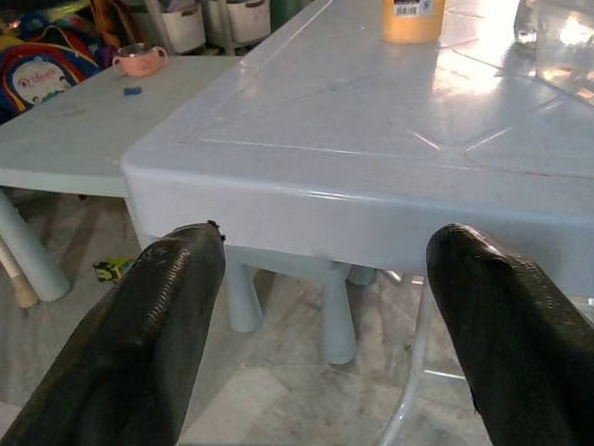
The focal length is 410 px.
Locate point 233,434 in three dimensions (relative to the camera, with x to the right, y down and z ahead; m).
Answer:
(-0.129, 0.428, 0.830)

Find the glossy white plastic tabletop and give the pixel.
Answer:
(398, 132)

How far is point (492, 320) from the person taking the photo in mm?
72

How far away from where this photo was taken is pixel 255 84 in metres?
0.294

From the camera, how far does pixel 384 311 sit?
1.018 meters

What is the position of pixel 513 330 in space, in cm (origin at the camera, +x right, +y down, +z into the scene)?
(3.5, 1.7, 6.6)

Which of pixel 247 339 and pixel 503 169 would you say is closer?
pixel 503 169

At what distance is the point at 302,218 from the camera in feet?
0.613

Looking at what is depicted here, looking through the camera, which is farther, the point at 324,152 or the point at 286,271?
the point at 286,271

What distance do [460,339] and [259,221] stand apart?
12.4 cm

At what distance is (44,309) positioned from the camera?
1088 mm

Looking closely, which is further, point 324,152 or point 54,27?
point 54,27

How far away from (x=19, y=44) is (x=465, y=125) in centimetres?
142.1

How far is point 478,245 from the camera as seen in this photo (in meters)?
0.083

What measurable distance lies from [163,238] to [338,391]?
34.61 inches

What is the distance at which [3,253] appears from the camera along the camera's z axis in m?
1.056

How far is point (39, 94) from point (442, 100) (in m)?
1.345

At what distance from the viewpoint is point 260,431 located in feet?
2.729
